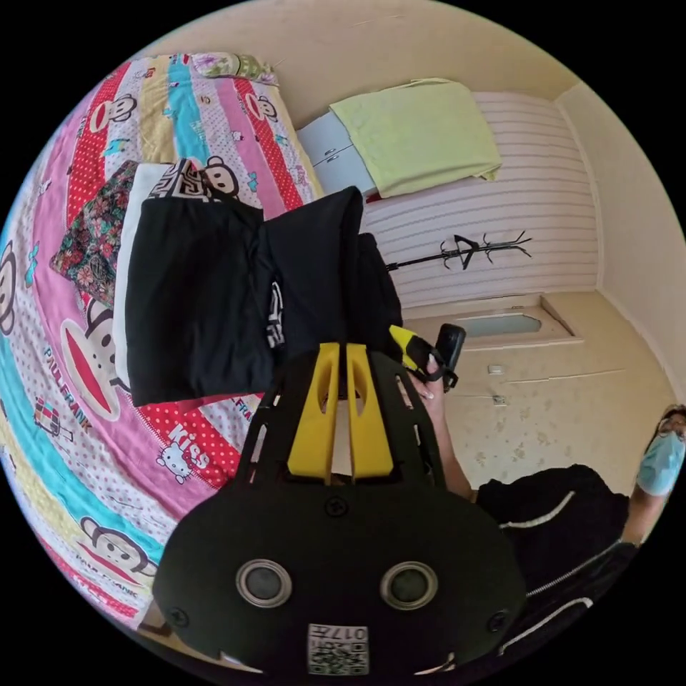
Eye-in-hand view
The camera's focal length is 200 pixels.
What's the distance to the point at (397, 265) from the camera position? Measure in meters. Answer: The point at (397, 265) is at a depth of 2.6 meters.
